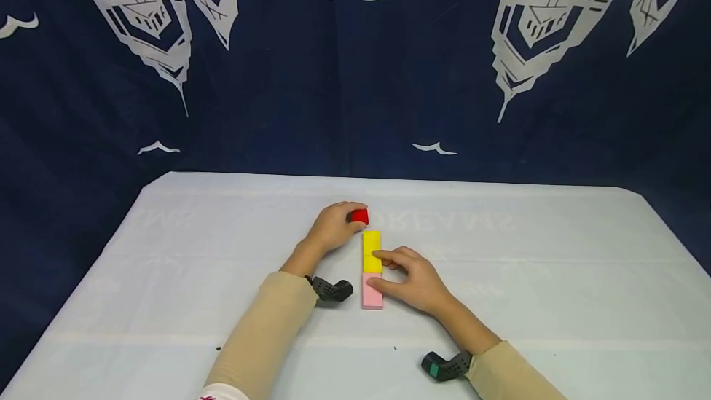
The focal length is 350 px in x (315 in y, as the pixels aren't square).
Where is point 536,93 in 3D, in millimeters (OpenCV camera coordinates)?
(290, -190, 563)

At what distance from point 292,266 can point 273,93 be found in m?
0.316

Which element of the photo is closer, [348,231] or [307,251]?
[307,251]

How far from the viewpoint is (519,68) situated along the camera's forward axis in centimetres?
52.1

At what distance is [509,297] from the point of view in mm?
555

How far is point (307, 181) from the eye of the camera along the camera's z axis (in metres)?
0.717

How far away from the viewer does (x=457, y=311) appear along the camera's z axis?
0.485 metres

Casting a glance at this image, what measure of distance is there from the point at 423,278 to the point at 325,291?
0.461 feet

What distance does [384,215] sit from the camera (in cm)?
66.5

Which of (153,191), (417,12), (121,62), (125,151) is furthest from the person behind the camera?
(153,191)

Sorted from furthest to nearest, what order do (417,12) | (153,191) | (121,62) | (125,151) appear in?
(153,191)
(125,151)
(121,62)
(417,12)

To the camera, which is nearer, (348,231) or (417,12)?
(417,12)

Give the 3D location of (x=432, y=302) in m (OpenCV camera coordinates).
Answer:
(0.106, 0.156, 0.494)

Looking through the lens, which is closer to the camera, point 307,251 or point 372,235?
point 307,251

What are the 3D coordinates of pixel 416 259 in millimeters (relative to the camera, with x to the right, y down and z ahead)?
(91, 99, 530)

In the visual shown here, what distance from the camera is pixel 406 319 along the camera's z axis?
1.689 ft

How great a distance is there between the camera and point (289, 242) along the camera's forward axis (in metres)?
0.606

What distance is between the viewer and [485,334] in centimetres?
46.2

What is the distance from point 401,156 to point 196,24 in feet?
1.398

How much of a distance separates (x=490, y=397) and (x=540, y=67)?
1.629 feet

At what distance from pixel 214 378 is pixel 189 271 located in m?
0.250

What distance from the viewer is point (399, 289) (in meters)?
0.507

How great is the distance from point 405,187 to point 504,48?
1.049 feet
